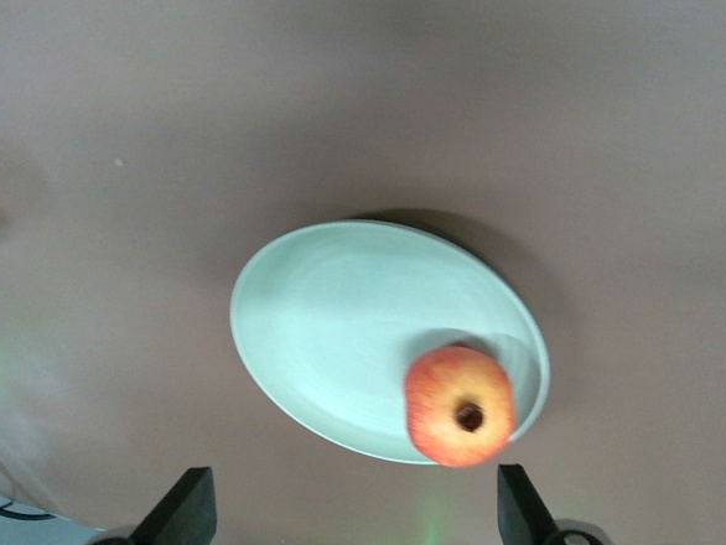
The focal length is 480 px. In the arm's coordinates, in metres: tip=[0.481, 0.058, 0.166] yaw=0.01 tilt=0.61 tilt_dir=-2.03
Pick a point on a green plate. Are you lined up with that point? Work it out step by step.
Green plate: pixel (348, 322)
Spot straight below the gripper: (446, 248)
Offset right in the picture ≈ -0.068 m
Offset up in the picture ≈ -0.080 m
Picture right, in the arm's axes = (cos(yaw), sin(yaw)) = (cos(0.01), sin(0.01)) = (1.000, 0.010)
Picture up, in the arm's axes = (-sin(yaw), cos(yaw)) = (-0.010, 1.000)
Move = offset right · picture right + offset up · picture up = -0.068 · (1.000, 0.010) + (-0.080) · (-0.010, 1.000) = (-0.067, -0.081) m
Target = tip + move = (0.481, 0.058) + (-0.067, -0.081) = (0.414, -0.023) m
Length of the move = √((-0.067)² + (-0.081)²) = 0.105 m
Lined up (within 0.02 m)? 0.105 ≥ 0.02, so no
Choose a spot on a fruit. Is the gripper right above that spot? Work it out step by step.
Fruit: pixel (459, 408)
Spot straight below the gripper: (446, 248)
Offset right in the picture ≈ 0.023 m
Offset up in the picture ≈ -0.079 m
Picture right, in the arm's axes = (cos(yaw), sin(yaw)) = (cos(0.01), sin(0.01)) = (1.000, 0.010)
Picture up, in the arm's axes = (-sin(yaw), cos(yaw)) = (-0.010, 1.000)
Move = offset right · picture right + offset up · picture up = 0.023 · (1.000, 0.010) + (-0.079) · (-0.010, 1.000) = (0.024, -0.079) m
Target = tip + move = (0.481, 0.058) + (0.024, -0.079) = (0.505, -0.021) m
Length of the move = √(0.024² + (-0.079)²) = 0.083 m
Lined up (within 0.02 m)? 0.083 ≥ 0.02, so no
